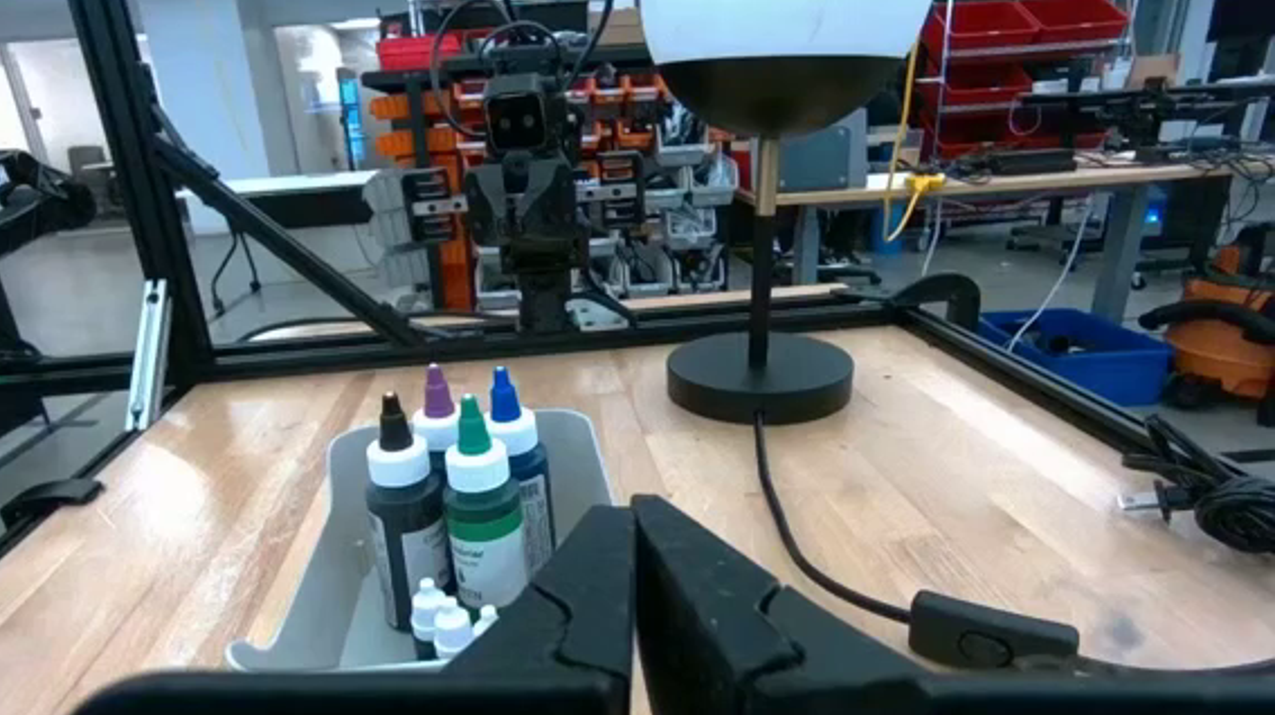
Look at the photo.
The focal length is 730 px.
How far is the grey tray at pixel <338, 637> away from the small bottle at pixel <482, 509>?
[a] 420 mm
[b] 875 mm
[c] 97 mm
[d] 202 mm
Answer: c
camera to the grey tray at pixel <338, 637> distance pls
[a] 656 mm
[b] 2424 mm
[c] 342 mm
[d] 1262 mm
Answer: c
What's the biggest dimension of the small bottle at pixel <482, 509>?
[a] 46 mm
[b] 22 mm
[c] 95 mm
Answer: c
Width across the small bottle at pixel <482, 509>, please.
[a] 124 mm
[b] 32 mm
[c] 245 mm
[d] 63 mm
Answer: b
